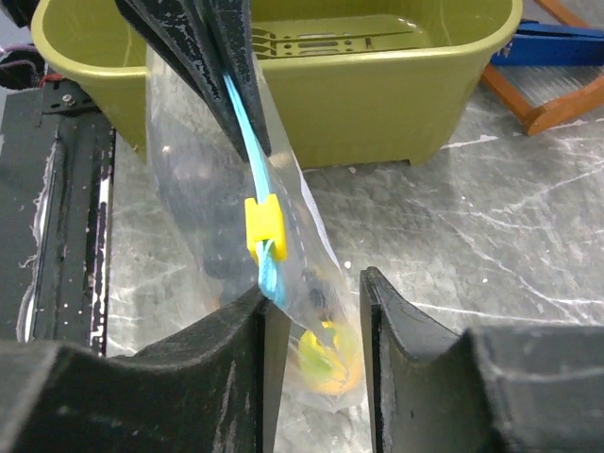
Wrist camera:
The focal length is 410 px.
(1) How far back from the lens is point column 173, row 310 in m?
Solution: 0.383
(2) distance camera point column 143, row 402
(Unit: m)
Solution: 0.051
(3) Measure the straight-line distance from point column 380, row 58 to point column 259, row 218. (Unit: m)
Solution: 0.233
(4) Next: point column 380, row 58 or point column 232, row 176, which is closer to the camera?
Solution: point column 232, row 176
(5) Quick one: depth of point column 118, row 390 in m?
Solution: 0.046
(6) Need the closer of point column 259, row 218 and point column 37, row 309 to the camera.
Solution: point column 259, row 218
